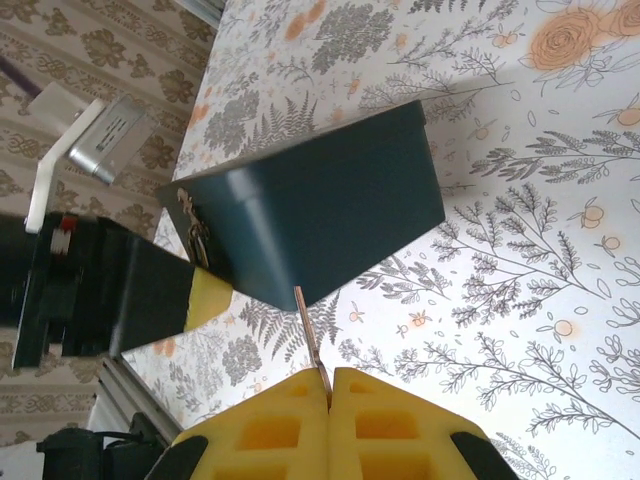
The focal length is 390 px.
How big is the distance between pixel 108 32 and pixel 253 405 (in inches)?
32.70

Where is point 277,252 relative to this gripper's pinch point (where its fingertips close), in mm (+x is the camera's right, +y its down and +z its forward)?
(-22, -30, 84)

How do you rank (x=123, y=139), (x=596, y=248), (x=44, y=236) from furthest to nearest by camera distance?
(x=596, y=248)
(x=123, y=139)
(x=44, y=236)

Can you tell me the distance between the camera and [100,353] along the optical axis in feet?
0.611

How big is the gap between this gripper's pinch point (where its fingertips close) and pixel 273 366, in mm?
319

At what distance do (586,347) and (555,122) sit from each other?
0.471 ft

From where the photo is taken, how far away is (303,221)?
181 mm

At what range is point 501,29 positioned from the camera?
0.302m

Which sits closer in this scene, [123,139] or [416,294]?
[123,139]

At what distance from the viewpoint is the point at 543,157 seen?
10.08 inches

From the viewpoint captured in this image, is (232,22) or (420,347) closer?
(420,347)

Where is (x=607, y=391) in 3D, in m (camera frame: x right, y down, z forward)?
(0.150, 0.080, 0.204)

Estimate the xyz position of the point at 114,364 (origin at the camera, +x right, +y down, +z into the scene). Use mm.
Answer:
(-375, 225, 697)

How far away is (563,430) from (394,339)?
0.122m

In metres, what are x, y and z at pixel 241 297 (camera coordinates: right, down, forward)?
(-0.097, 0.069, 0.464)

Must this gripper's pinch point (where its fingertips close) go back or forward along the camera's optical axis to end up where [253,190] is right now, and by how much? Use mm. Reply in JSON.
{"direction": "forward", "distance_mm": 74}

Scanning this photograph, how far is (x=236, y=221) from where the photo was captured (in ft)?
0.610

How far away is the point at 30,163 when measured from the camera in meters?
0.640

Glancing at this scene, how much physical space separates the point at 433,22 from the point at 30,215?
1.145ft

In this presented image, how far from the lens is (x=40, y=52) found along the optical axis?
63.4 cm

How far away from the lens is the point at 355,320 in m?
0.335

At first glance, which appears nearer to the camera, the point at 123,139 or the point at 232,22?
the point at 123,139

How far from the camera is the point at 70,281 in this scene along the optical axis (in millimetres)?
169

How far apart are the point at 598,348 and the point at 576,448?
0.179ft

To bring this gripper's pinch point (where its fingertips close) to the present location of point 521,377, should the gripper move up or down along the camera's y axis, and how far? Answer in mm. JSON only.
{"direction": "down", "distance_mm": 48}

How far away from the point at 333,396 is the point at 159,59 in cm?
84.7

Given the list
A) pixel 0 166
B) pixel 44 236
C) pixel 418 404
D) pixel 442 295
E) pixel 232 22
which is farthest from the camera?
pixel 232 22
